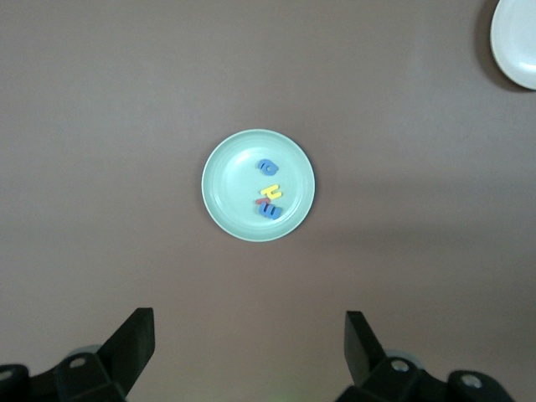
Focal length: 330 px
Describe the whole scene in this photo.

A light teal plate holding a few small blue, yellow and pink letter-shaped pieces sits on a plain grey-brown surface. Part of a white dish shows in the top right corner. Two dark gripper fingers, spread apart, reach in from the bottom edge.

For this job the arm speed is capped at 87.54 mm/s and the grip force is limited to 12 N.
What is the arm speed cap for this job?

87.54 mm/s

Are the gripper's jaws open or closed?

The gripper is open.

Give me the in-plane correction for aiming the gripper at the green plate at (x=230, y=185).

left by 6.3 cm, then up by 5.9 cm

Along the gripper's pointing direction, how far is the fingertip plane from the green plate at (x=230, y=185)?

roughly 43.7 cm

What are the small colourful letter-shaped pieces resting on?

A light teal plate

